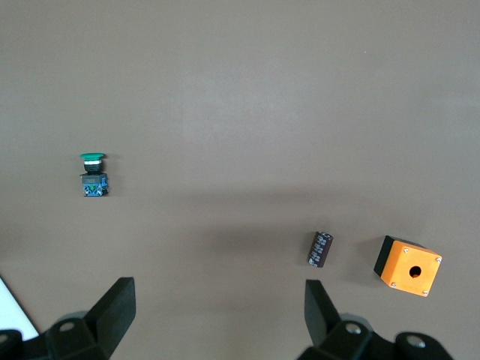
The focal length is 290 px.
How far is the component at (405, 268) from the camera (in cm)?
51.5
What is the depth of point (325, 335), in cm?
11.4
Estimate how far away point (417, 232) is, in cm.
55.5
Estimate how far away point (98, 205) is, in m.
0.56
